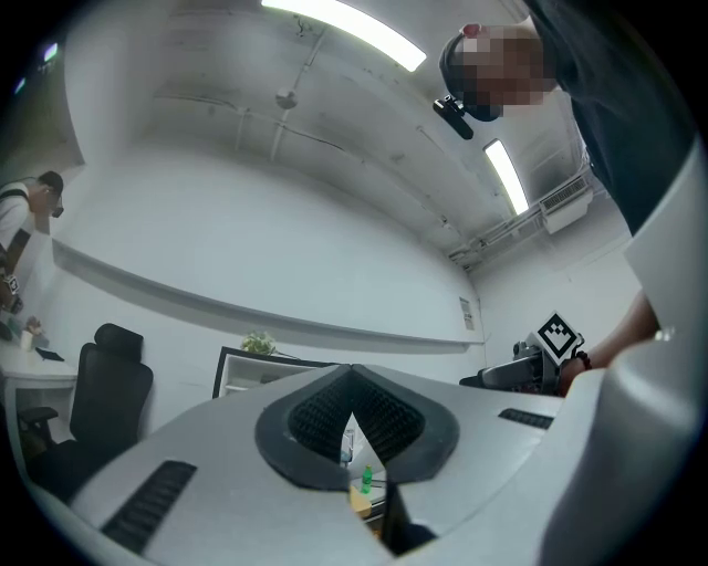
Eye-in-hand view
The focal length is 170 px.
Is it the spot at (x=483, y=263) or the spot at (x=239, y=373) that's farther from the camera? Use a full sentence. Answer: Comparing how far the spot at (x=483, y=263) and the spot at (x=239, y=373) are from the camera, the farther is the spot at (x=483, y=263).
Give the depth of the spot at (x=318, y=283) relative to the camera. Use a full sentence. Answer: The z-distance from the camera to the spot at (x=318, y=283) is 125 centimetres.
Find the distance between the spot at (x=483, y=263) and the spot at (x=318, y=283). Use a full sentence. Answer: A string stretched from the spot at (x=483, y=263) to the spot at (x=318, y=283) would measure 344 centimetres.
